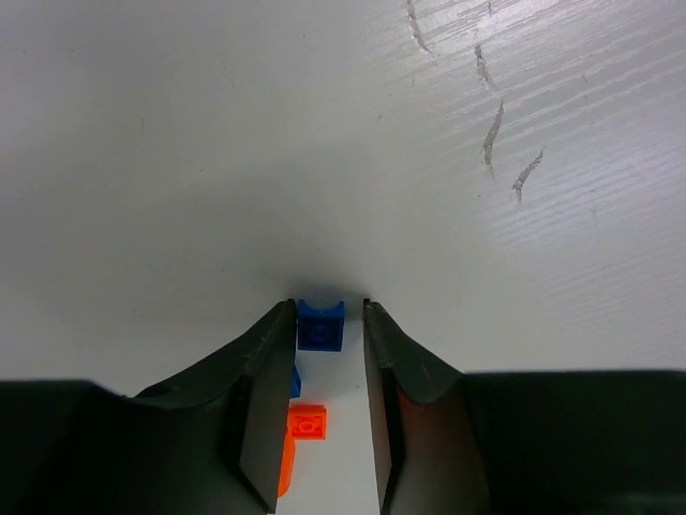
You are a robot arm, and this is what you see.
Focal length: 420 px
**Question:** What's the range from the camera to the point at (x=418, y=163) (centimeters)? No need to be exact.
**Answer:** around 13 centimeters

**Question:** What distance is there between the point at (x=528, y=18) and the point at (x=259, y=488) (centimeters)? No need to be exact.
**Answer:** around 13 centimeters

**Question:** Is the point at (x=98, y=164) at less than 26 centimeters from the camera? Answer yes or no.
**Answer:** yes

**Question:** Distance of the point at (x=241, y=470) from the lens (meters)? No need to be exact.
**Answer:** around 0.07 meters

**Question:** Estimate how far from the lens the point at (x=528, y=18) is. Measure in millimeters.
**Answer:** around 109 millimeters

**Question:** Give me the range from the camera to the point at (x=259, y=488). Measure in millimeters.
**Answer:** around 84 millimeters

